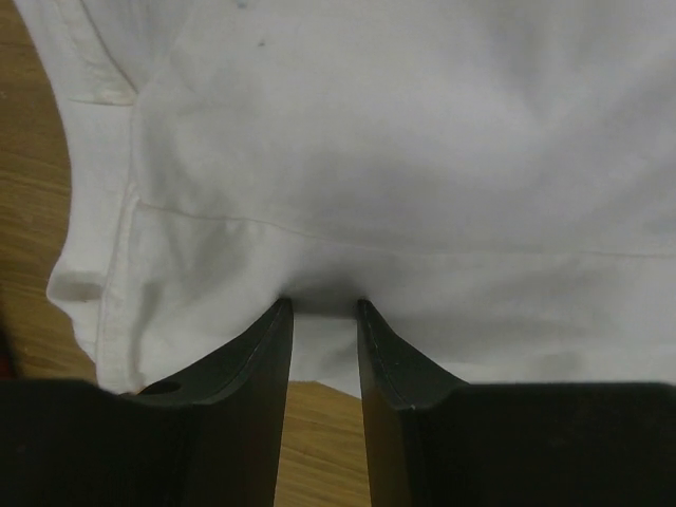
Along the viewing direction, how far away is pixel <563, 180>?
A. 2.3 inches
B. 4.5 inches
B
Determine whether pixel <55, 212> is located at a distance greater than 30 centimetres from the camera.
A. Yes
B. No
B
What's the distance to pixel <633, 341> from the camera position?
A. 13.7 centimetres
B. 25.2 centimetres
A
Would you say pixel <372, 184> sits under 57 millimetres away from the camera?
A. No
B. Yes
A
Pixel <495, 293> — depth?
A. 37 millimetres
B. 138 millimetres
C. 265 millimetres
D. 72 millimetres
B
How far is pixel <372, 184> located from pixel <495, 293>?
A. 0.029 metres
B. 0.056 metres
B
